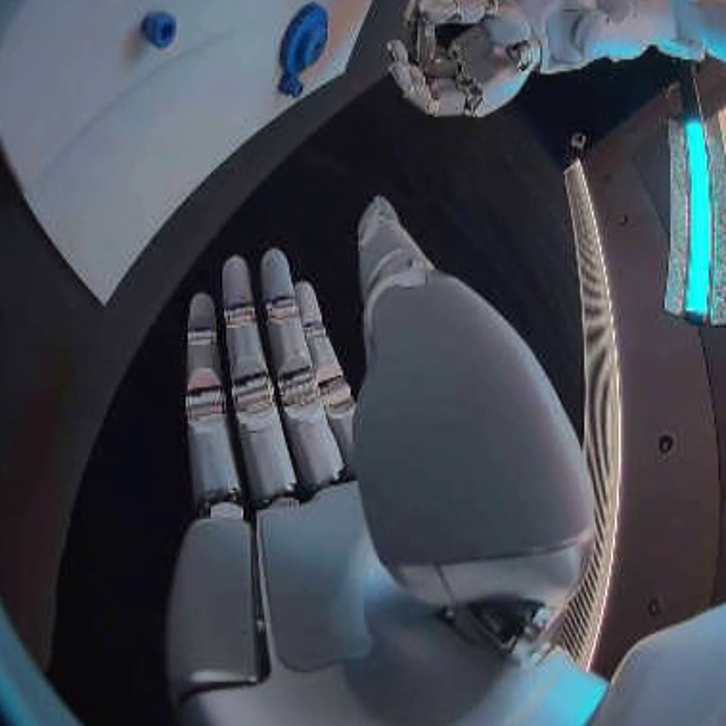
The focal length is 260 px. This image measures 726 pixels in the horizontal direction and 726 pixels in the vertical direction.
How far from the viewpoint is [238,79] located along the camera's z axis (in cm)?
13.8

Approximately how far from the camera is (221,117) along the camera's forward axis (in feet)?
0.499

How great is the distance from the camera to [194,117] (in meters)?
0.127

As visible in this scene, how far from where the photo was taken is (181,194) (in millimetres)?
165

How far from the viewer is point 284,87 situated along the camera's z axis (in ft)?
0.610

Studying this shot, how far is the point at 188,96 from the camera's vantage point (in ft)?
0.357

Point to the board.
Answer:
[125,119]

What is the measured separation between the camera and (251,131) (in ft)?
0.661
